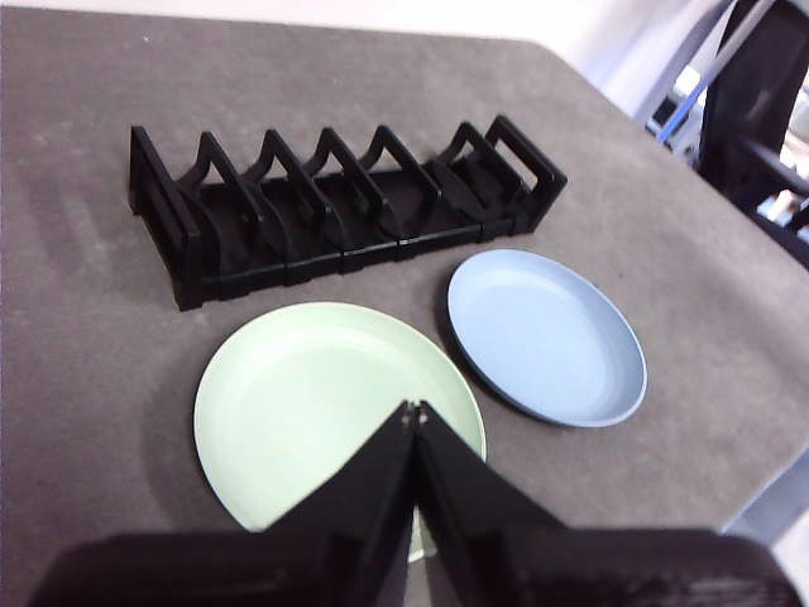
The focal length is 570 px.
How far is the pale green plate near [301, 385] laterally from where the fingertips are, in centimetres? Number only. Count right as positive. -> -8.2
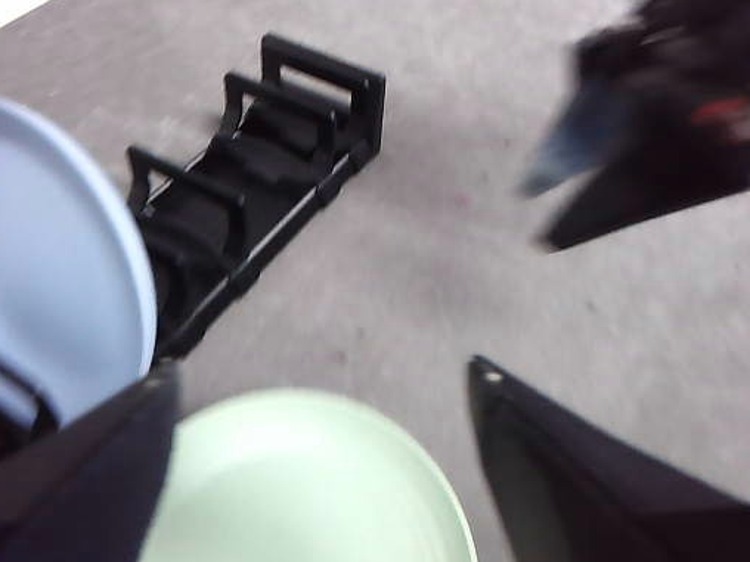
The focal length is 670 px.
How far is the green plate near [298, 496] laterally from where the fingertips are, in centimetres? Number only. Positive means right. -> -1.4
